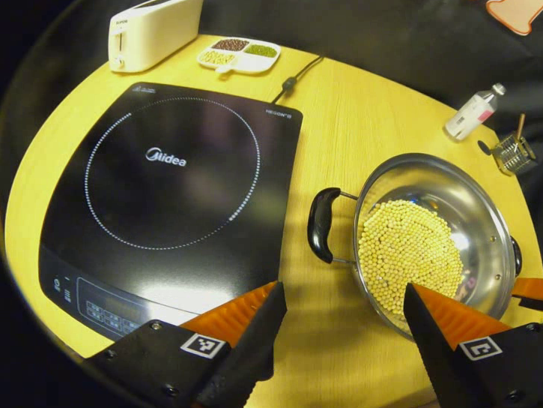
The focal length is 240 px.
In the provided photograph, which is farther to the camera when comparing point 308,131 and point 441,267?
point 308,131

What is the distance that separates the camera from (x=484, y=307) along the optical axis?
188 millimetres

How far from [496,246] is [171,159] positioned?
42.9 centimetres

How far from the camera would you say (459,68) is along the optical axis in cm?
34.9

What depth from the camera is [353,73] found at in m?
0.454

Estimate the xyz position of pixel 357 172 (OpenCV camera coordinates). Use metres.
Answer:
(0.120, -0.050, 0.318)

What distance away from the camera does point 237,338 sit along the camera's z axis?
91 mm

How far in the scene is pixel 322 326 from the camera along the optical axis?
210 millimetres

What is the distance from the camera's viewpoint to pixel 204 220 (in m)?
0.211

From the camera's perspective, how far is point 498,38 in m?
0.214

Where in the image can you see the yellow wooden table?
(353, 115)

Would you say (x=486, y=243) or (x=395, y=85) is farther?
(x=395, y=85)

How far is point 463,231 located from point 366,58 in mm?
477

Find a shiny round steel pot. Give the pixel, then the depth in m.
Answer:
(488, 239), 0.231 m

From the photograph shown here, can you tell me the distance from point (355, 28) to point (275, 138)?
386mm

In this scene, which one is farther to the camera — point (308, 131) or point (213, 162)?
point (308, 131)

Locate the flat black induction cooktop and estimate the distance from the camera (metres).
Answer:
[166,190], 0.217 metres

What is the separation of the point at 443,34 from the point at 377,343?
0.646m

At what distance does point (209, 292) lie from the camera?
18.2 centimetres

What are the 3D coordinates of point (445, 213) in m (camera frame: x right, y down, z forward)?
(0.244, 0.020, 0.276)
